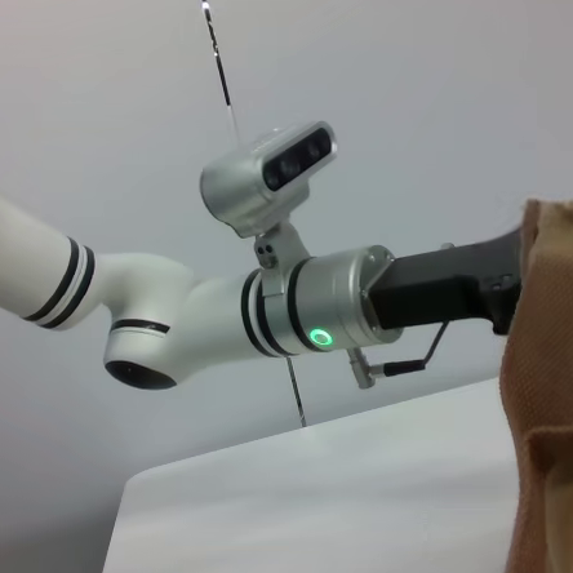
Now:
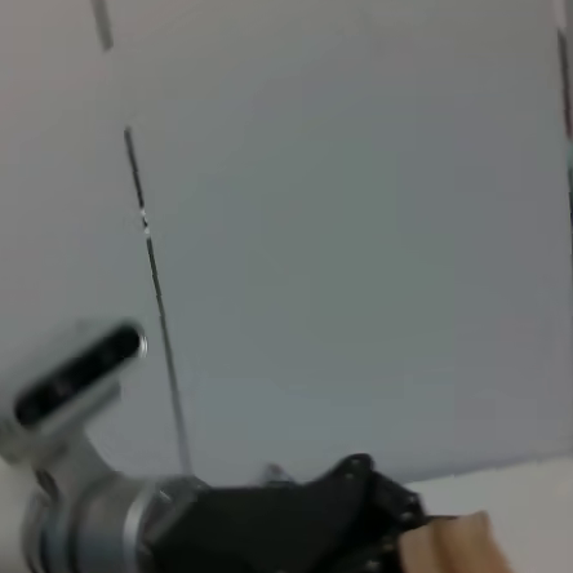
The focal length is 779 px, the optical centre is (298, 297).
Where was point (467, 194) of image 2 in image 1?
[529, 101]
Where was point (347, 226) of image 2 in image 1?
[423, 143]
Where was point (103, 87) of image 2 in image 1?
[198, 40]
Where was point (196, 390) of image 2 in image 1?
hidden
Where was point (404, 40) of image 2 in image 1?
out of view
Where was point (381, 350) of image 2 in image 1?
hidden
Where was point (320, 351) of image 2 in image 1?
hidden
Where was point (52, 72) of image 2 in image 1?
[153, 33]
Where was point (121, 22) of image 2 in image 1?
out of view
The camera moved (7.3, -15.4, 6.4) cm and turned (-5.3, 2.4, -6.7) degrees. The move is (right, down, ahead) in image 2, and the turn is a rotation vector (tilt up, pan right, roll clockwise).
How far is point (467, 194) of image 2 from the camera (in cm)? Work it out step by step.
In image 1: (529, 101)
Lens distortion: small
Corrected for the turn = (529, 101) rotated by (5.3, -2.4, 6.7) degrees = (525, 53)
Disparity in y = 53 - 194 = -141 px
Pixels from centre = 53 - 297 = -244 px
Depth = (focal length * move down - pixels from centre * move ahead) / disparity = (779 * (-15.4) - (-244) * 6.4) / (-141) = (-11996.6 - (-1561.6)) / (-141) = -10435 / (-141) = 74.0 cm
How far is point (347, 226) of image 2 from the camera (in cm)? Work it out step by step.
In image 1: (423, 143)
Lens distortion: small
Corrected for the turn = (423, 143) rotated by (5.3, -2.4, 6.7) degrees = (414, 82)
Disparity in y = 82 - 226 = -144 px
Pixels from centre = 82 - 297 = -215 px
Depth = (focal length * move down - pixels from centre * move ahead) / disparity = (779 * (-15.4) - (-215) * 6.4) / (-144) = (-11996.6 - (-1376)) / (-144) = -10620.6 / (-144) = 73.8 cm
